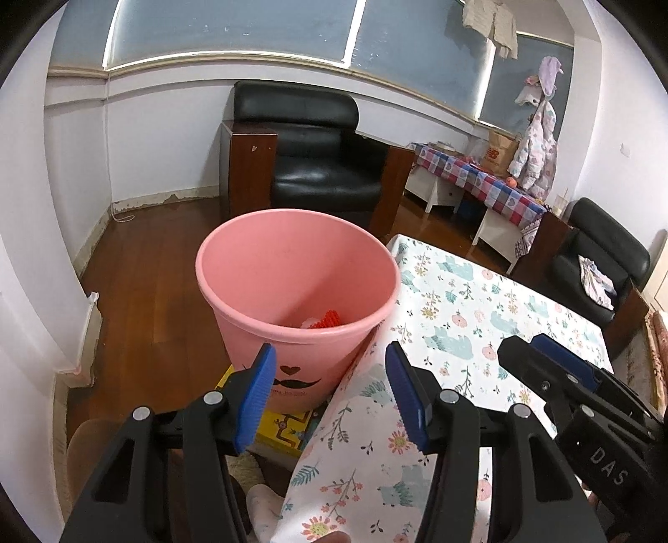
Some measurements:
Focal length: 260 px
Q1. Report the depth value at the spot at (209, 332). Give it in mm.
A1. 764 millimetres

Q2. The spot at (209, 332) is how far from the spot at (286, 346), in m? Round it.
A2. 0.67 metres

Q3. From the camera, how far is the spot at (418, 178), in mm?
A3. 2007 millimetres

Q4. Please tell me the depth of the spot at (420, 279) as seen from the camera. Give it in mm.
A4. 342 millimetres

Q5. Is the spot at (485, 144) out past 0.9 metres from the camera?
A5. Yes

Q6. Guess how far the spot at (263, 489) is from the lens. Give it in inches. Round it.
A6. 11 inches

